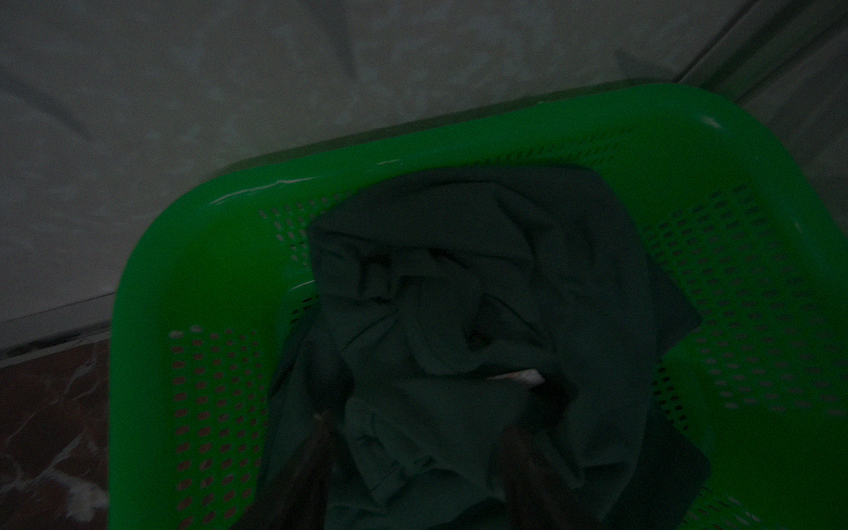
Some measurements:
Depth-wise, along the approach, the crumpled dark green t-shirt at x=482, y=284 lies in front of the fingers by 9.4 centimeters.
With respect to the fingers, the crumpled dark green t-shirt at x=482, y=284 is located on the right.
